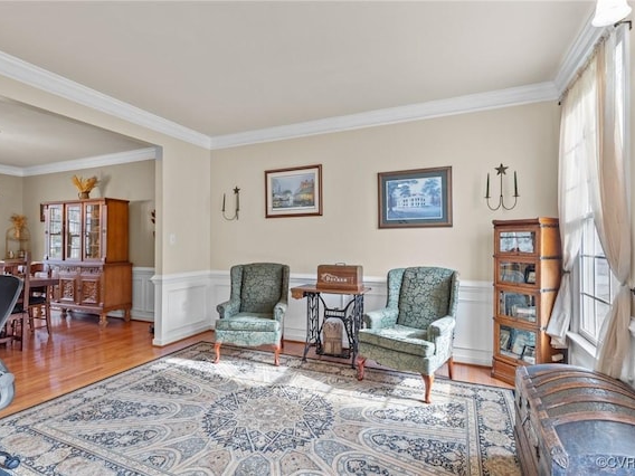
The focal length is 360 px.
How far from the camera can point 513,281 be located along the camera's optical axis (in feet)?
10.0

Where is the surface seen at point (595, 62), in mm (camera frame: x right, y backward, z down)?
(1688, -2224, -1072)

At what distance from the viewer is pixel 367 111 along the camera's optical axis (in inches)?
151

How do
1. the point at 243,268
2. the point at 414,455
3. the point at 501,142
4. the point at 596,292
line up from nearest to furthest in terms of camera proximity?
the point at 414,455 → the point at 596,292 → the point at 501,142 → the point at 243,268

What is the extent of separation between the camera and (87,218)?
5.32m

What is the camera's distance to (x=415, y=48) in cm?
260

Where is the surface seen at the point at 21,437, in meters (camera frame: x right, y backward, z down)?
(-1.80, -2.13, 1.21)

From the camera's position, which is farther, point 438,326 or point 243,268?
point 243,268

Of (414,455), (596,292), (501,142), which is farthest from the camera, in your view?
(501,142)

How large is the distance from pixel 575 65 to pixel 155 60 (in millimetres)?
3124

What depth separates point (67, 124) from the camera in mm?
4086

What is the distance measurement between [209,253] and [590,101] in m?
4.20

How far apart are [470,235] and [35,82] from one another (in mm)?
4020

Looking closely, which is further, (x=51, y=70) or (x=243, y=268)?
(x=243, y=268)

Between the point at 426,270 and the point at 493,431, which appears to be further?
the point at 426,270

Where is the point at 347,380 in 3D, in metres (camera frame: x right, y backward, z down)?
(0.25, -3.05, 1.21)

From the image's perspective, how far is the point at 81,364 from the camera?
135 inches

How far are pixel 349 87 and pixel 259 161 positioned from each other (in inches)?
65.2

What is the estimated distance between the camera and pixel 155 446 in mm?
2069

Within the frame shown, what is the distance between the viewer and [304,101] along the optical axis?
3.53 m

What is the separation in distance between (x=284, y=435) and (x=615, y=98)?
2640mm

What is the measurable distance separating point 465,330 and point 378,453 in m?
1.88

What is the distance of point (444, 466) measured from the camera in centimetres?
190
